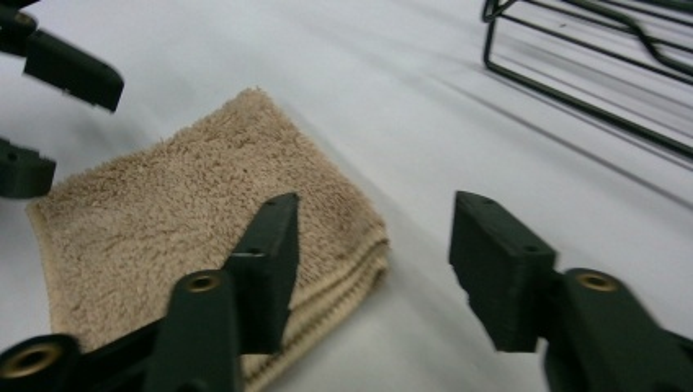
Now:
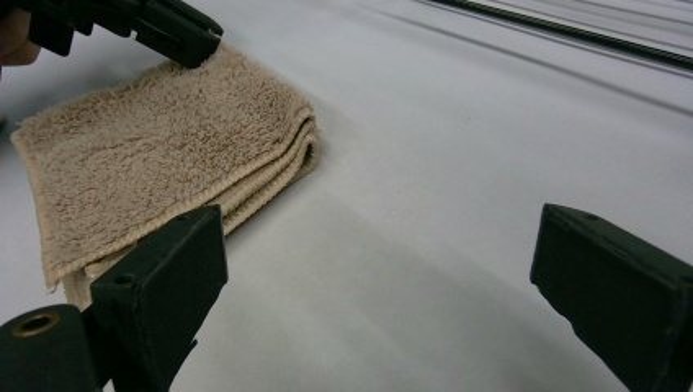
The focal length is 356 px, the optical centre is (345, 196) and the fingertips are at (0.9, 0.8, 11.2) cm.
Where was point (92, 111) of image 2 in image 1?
[119, 182]
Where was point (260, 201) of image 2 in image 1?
[318, 333]
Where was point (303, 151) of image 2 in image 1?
[371, 276]
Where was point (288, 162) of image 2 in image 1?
[352, 286]
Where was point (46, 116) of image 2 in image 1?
[67, 186]
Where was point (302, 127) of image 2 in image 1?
[373, 250]
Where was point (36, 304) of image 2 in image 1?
out of view
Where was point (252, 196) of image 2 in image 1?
[309, 327]
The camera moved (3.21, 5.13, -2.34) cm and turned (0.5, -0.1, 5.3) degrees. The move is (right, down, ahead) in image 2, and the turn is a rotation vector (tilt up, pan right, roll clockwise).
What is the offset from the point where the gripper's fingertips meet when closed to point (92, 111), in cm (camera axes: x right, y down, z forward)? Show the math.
Match in image 1: (119, 182)
Lens distortion: small
With the camera's turn undone = (119, 182) rotated by (-0.5, 0.1, -5.3) degrees = (120, 206)
Shift in y = 206 - 111 = 95 px
Pixels from centre = 206 - 196 = 10 px
Depth = (focal length * move down - pixels from centre * move ahead) / shift = (356 * 5.13 - 10 * (-2.34)) / 95 = (1826.28 - (-23.4)) / 95 = 1849.68 / 95 = 19.5 cm
Right of the camera = (x - centre x) * depth / focal length = (92 - 345) * 19.5 / 356 = -13.9 cm
Down from the camera = (y - centre y) * depth / focal length = (111 - 196) * 19.5 / 356 = -4.7 cm
From the fingertips = (right, down, depth) - fingertips = (-13.9, -4.7, 19.5) - (0.9, 0.8, 11.2) = (-14.8, -5.5, 8.3) cm
Between the fingers? no
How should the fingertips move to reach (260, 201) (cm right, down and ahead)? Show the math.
Match in image 1: (318, 333)
Lens distortion: small
With the camera's turn undone = (318, 333) rotated by (-0.5, 0.1, -5.3) degrees = (331, 338)
Shift in y = 338 - 201 = 137 px
Pixels from centre = 338 - 196 = 142 px
Depth = (focal length * move down - pixels from centre * move ahead) / shift = (356 * 5.13 - 142 * (-2.34)) / 137 = (1826.28 - (-332.28)) / 137 = 2158.56 / 137 = 15.8 cm
Right of the camera = (x - centre x) * depth / focal length = (260 - 345) * 15.8 / 356 = -3.8 cm
Down from the camera = (y - centre y) * depth / focal length = (201 - 196) * 15.8 / 356 = 0.2 cm
From the fingertips = (right, down, depth) - fingertips = (-3.8, 0.2, 15.8) - (0.9, 0.8, 11.2) = (-4.7, -0.6, 4.6) cm
Between the fingers? no
